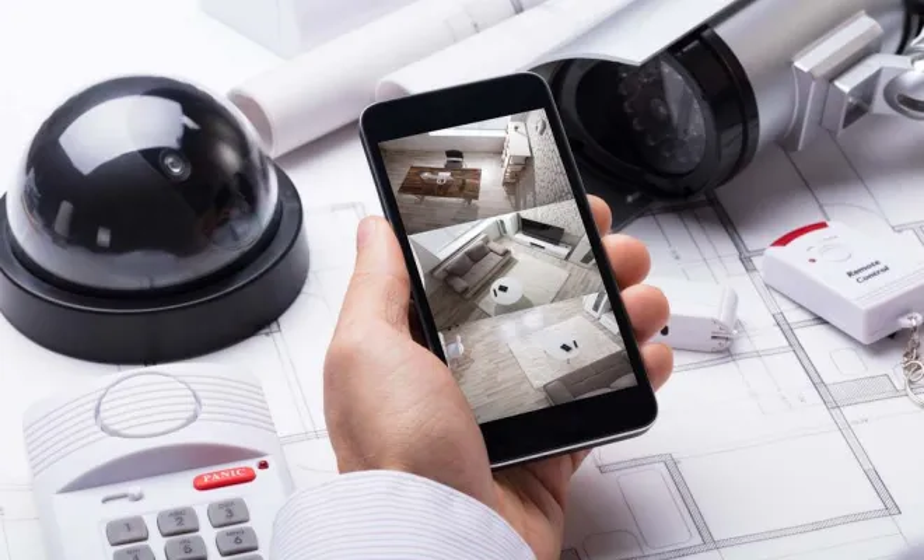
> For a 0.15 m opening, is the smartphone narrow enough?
yes
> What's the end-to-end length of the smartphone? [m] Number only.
0.134
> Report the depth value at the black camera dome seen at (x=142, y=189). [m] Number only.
0.816
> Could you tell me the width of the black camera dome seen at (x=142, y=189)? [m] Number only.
0.103
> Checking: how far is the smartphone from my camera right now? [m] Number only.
0.760
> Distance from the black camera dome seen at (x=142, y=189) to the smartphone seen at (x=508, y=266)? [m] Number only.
0.151
